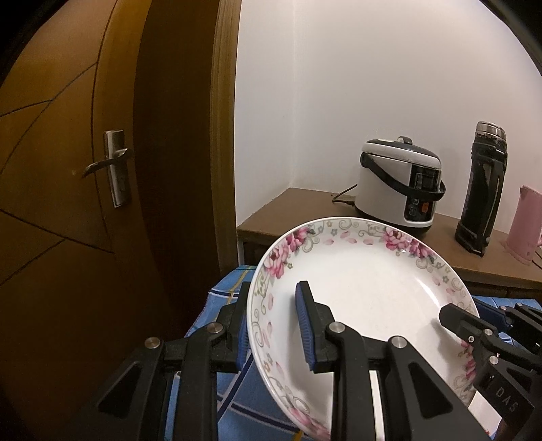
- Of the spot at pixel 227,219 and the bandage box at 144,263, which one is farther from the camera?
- I don't see a bandage box.
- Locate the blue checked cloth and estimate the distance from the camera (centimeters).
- 230,400, 15.6 centimeters
